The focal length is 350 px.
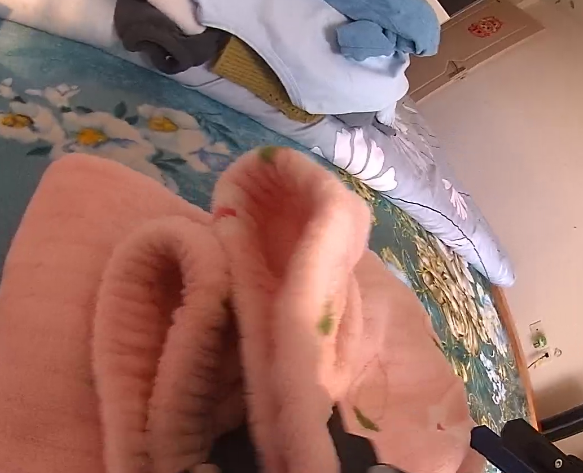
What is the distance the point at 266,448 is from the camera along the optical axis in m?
0.074

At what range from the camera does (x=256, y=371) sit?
86 mm

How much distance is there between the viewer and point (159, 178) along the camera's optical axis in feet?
0.832

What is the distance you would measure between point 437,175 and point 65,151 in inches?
24.35

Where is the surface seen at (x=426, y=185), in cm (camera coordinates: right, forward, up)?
(23.7, 58.2, 9.8)

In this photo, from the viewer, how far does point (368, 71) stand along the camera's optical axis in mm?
349

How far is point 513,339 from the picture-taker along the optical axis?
2.830 ft

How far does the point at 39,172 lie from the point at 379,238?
0.405 m

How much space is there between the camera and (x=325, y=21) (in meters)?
0.311

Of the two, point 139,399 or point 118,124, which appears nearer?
point 139,399

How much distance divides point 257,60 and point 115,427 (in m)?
0.338

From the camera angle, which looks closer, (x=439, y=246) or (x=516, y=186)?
(x=439, y=246)

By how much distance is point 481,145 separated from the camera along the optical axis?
7.445ft

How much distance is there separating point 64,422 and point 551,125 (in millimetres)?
2774

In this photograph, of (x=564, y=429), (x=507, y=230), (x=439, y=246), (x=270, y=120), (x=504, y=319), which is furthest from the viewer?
(x=507, y=230)

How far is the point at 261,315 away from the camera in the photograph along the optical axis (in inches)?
3.74

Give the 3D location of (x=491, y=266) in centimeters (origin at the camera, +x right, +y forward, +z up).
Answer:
(50.5, 77.4, -5.2)

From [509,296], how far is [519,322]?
17.6cm

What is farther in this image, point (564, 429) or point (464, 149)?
point (464, 149)

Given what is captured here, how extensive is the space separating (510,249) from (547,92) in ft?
4.312

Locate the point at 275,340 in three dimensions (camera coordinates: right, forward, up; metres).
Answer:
(-0.004, 0.089, -0.028)

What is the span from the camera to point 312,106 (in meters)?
0.358

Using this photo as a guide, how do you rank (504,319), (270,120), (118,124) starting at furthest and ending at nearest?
(504,319) > (270,120) > (118,124)
